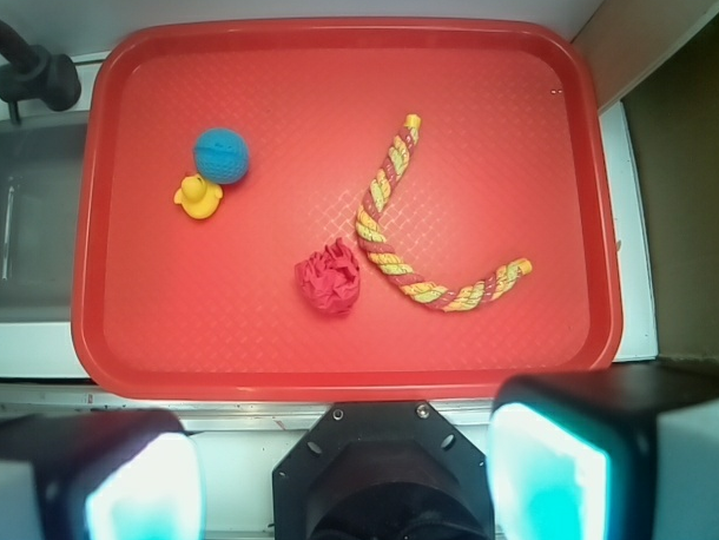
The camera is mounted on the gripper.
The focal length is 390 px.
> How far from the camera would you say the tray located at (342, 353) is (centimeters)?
Around 27.7 cm.
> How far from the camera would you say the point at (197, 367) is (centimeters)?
Around 27.1 cm.
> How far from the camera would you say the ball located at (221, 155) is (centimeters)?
Around 26.3 cm.
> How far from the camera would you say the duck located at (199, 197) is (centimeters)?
Around 27.4 cm.
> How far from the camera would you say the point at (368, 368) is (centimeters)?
Around 27.7 cm.
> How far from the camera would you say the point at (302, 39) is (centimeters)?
Around 30.1 cm.
